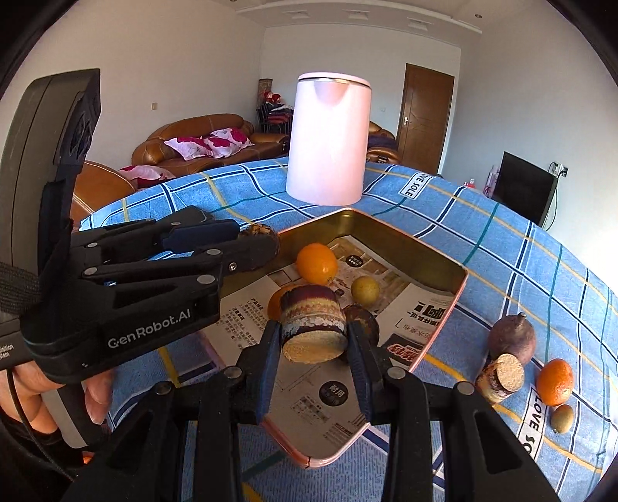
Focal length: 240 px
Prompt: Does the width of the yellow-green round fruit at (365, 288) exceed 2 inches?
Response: no

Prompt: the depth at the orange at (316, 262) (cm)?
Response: 20.2 centimeters

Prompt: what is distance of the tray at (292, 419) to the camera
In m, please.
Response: 0.122 meters

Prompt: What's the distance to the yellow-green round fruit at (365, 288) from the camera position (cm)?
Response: 19.1 centimeters

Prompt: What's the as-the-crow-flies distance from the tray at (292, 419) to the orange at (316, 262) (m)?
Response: 0.126 meters

